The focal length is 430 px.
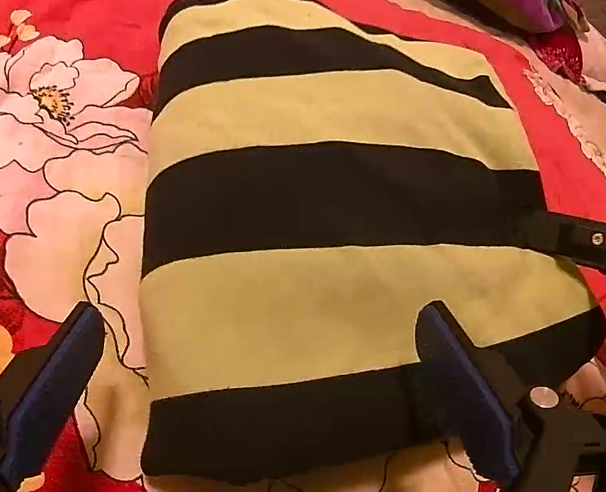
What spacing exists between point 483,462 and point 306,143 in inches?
4.51

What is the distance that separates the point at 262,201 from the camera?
0.133 m

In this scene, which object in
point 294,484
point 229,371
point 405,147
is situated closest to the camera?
point 229,371

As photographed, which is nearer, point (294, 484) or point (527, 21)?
point (294, 484)

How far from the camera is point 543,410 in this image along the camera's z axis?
0.239ft

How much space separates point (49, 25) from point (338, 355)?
0.272 metres

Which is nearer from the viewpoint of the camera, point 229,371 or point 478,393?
point 478,393

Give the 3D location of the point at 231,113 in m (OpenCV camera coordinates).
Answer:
(-0.026, -0.049, 0.150)

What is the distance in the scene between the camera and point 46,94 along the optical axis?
190mm

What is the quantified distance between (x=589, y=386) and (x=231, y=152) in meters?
0.240

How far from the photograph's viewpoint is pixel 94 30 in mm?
232

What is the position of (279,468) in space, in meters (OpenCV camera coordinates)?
(-0.005, 0.062, 0.107)

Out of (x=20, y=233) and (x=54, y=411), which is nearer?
(x=54, y=411)

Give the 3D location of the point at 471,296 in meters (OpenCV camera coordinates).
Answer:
(0.062, 0.020, 0.147)

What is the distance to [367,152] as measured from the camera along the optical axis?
15.1 cm

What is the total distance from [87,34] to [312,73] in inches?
6.70

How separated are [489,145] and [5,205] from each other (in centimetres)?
22.1

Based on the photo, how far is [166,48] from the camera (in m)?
0.187

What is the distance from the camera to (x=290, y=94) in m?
0.158

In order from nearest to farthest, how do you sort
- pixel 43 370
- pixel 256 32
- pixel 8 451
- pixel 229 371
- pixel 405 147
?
pixel 8 451 < pixel 43 370 < pixel 229 371 < pixel 405 147 < pixel 256 32

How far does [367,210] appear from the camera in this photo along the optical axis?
5.60 inches

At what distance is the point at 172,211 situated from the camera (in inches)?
5.16

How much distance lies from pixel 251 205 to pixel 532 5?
85.4cm
